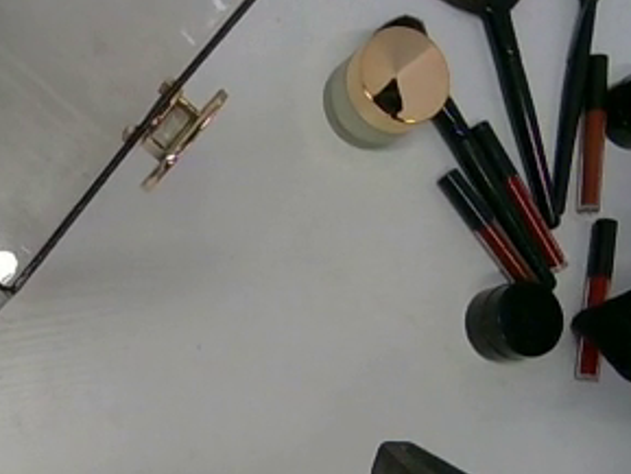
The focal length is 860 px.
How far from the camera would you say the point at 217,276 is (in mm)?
475

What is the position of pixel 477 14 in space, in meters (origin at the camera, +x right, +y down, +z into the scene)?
(0.097, -0.137, 0.584)

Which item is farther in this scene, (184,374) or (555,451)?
(555,451)

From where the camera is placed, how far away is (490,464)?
0.521 meters

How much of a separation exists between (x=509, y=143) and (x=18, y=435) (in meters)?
0.351

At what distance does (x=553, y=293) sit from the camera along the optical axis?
52.5cm

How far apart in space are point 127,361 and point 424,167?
21.9 centimetres

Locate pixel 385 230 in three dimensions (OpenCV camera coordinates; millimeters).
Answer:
(40, -3, 525)

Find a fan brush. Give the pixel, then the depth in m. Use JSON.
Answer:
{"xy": [490, 5], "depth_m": 0.581}

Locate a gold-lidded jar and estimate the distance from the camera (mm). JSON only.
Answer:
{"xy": [389, 81], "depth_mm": 492}

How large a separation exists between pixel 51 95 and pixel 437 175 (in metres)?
0.235

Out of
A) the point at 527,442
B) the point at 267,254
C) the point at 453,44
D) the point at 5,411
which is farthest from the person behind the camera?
the point at 453,44

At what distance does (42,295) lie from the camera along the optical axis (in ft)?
1.420

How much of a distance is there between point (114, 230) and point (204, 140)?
0.074 meters

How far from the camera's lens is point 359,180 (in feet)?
1.723

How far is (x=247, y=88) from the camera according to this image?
508 millimetres

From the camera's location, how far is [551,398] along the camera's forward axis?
54.8 cm

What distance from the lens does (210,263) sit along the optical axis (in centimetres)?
47.6

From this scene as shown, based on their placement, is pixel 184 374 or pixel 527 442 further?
pixel 527 442
